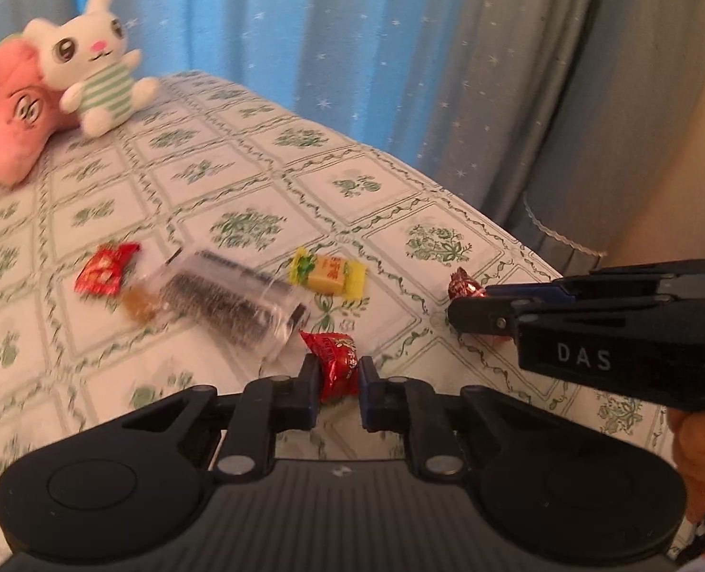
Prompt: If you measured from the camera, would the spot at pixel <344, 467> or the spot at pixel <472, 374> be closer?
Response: The spot at pixel <344, 467>

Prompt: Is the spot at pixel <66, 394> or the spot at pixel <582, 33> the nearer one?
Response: The spot at pixel <66, 394>

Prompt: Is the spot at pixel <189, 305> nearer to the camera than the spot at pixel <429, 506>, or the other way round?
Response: The spot at pixel <429, 506>

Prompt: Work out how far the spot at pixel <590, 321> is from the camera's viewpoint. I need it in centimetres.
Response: 10.1 cm

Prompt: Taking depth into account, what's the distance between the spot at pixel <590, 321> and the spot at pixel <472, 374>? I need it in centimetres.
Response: 9.5 cm

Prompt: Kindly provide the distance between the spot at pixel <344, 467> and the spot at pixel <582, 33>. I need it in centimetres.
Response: 119.0 cm

